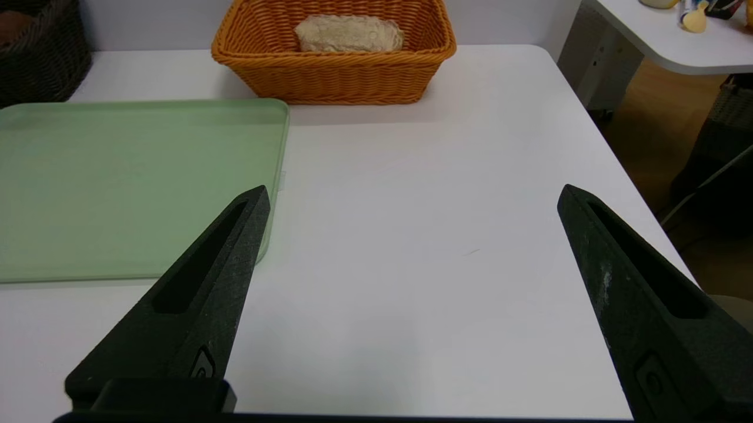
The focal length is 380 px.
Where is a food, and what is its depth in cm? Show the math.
Location: (349, 32)
Edges: (294, 32), (404, 35)
Size in the image = sqrt((404 - 294)^2 + (35 - 32)^2) = 110 px
Physical size ≈ 15.7 cm
Distance = focal length * physical size / size in the image = 380 * 15.7 / 110 = 54.2 cm
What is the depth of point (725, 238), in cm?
133.8
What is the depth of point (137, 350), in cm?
6.5
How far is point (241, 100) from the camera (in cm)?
50.8
